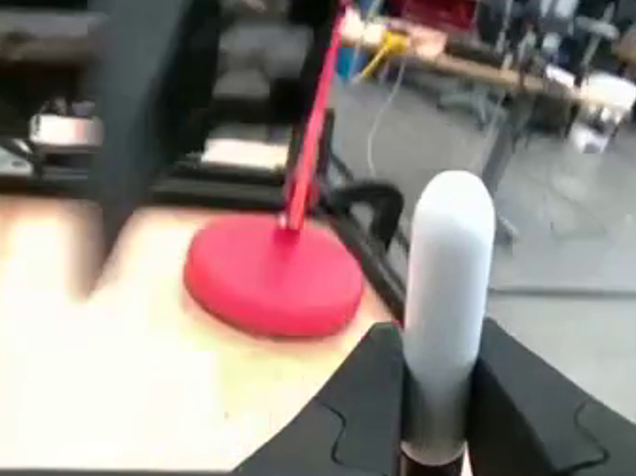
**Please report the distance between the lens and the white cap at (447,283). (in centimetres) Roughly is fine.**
9

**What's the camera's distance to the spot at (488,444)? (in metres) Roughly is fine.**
0.08

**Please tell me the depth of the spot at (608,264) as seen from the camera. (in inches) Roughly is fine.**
116

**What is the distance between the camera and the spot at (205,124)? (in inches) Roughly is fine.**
7

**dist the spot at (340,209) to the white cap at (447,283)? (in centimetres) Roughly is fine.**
54

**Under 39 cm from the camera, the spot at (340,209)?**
no

